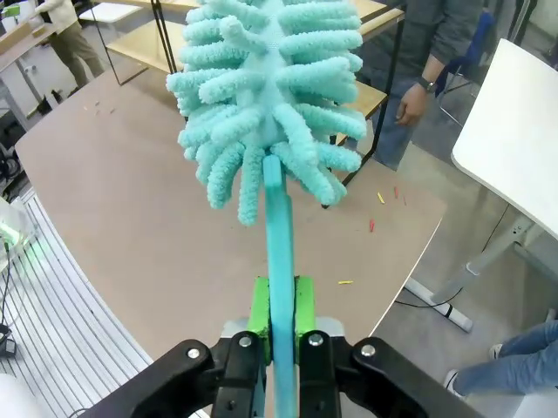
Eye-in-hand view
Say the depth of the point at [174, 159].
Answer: 70.4cm
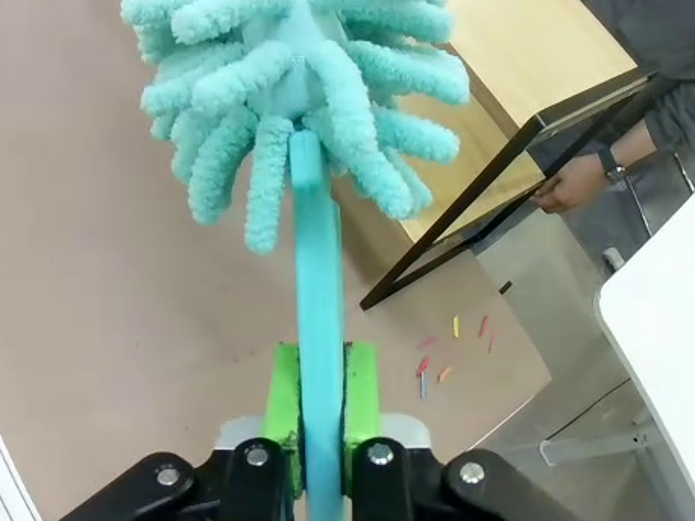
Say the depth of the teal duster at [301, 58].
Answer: 11.7cm
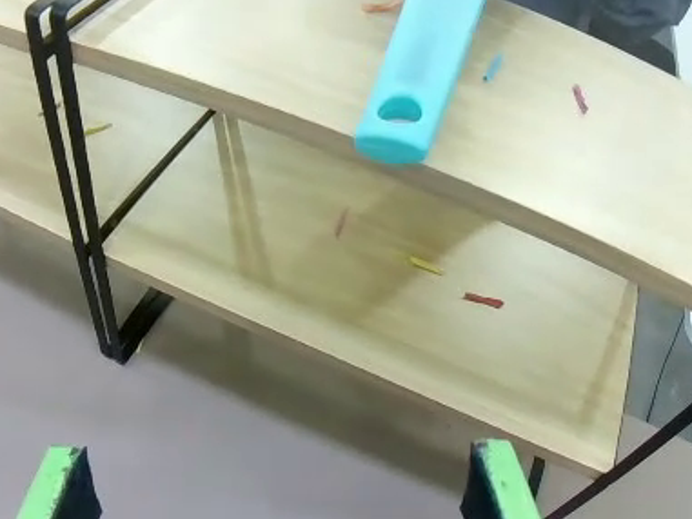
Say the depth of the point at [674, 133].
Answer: 35.7cm
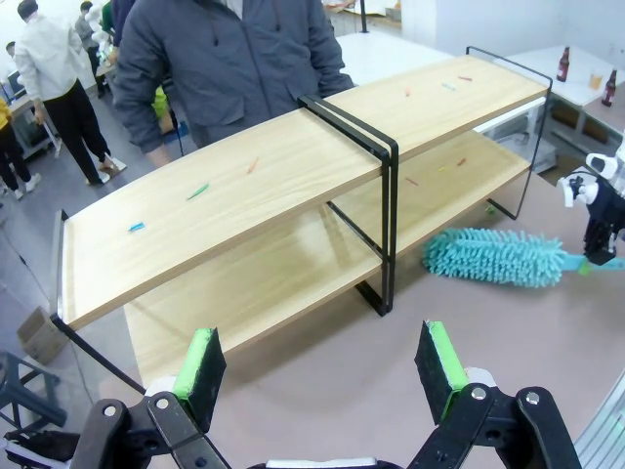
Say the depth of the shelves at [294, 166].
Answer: 41.8cm
